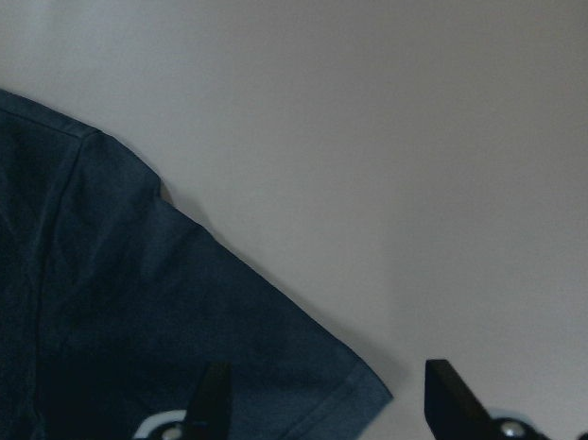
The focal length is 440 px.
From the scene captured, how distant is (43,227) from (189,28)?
7.01 inches

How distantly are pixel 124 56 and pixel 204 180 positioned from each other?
5.02 inches

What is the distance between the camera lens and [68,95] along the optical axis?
0.31m

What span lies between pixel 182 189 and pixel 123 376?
0.12 m

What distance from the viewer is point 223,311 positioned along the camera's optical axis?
0.25 meters

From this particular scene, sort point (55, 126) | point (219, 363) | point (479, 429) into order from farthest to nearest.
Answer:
point (55, 126) > point (219, 363) > point (479, 429)

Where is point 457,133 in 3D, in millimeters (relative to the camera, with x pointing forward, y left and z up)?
(273, -102, 54)

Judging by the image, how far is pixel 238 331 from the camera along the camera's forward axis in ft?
0.81

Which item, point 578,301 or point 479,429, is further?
point 578,301

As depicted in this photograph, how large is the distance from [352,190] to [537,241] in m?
0.11

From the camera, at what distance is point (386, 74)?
296 mm

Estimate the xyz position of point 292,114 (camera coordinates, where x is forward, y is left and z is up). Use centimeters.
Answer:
(29.3, 0.1, 7.1)

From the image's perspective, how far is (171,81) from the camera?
313 millimetres

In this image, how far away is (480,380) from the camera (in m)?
0.22

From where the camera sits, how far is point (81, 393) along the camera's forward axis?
24.6 centimetres

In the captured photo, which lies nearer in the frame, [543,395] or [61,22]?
[543,395]

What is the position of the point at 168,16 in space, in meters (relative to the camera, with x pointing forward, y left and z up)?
(0.338, 0.097, 0.158)

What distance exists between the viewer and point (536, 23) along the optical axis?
29.5cm

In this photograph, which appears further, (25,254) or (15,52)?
(15,52)

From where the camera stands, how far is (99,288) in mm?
263

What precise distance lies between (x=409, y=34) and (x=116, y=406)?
0.30 m

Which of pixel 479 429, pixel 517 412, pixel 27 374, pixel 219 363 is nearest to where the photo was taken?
pixel 479 429

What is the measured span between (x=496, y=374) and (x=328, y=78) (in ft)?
0.68
